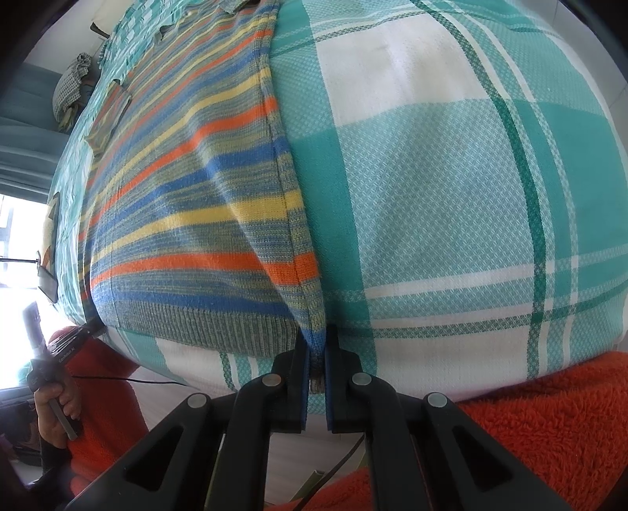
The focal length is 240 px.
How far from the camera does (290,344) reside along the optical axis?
110 mm

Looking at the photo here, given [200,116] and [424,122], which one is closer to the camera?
[424,122]

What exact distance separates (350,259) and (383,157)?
0.044 metres

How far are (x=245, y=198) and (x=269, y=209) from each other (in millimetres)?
15

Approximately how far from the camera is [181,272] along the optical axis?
0.432 ft

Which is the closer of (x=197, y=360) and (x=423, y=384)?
(x=423, y=384)

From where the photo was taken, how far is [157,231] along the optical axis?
141 mm

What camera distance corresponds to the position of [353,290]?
3.79 inches

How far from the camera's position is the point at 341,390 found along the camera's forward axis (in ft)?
0.234

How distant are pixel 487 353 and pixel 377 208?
77 millimetres

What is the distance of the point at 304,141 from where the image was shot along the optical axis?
3.93 inches

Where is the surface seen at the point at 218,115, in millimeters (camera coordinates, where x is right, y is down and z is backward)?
(-61, -95, -118)

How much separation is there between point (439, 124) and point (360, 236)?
0.195 ft

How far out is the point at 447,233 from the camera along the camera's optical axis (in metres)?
0.080

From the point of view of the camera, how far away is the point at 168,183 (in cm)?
13.6

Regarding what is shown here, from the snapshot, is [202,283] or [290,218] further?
[202,283]

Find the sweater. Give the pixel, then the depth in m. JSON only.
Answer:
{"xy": [177, 204], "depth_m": 0.132}

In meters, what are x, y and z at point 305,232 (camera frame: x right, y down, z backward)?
(-0.005, -0.015, -0.099)
